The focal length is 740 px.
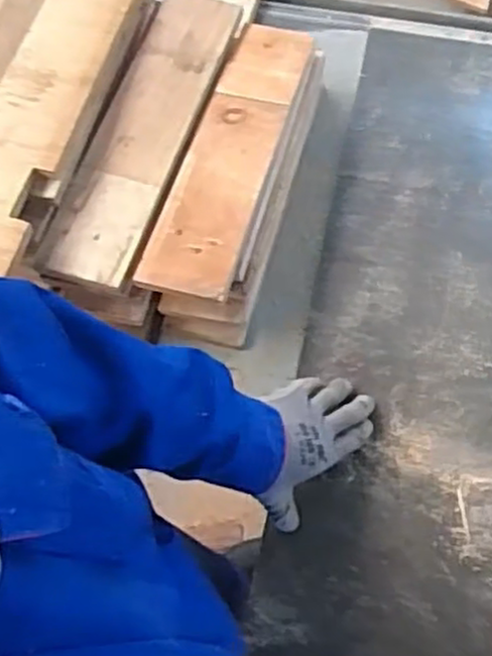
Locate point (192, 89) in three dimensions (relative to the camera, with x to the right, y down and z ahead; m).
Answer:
(-0.056, -0.261, 0.820)

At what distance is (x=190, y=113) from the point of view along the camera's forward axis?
0.811 meters

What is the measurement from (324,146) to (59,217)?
13.01 inches

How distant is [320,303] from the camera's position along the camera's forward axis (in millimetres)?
815

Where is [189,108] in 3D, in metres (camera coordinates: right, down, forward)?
(-0.059, -0.238, 0.812)

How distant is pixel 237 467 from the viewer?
62.6cm

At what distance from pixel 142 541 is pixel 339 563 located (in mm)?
296

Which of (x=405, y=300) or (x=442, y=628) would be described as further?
(x=405, y=300)

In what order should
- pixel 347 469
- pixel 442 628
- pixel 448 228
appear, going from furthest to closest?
pixel 448 228
pixel 347 469
pixel 442 628

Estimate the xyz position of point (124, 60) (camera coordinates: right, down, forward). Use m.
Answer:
(-0.132, -0.299, 0.846)

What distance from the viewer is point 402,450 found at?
0.748m

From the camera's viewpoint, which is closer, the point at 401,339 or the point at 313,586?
the point at 313,586

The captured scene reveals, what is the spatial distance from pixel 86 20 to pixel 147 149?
16.1cm

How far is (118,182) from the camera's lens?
2.551 feet

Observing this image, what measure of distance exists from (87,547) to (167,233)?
0.418 m

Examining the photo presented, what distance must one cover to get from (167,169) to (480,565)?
505 mm

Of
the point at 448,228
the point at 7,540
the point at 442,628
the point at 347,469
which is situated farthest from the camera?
the point at 448,228

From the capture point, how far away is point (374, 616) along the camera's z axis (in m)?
0.690

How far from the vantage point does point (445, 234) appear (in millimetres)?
836

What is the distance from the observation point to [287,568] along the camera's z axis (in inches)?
28.13

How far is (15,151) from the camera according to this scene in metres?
0.749

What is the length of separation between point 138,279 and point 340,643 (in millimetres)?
391

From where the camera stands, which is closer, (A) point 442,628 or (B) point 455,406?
(A) point 442,628
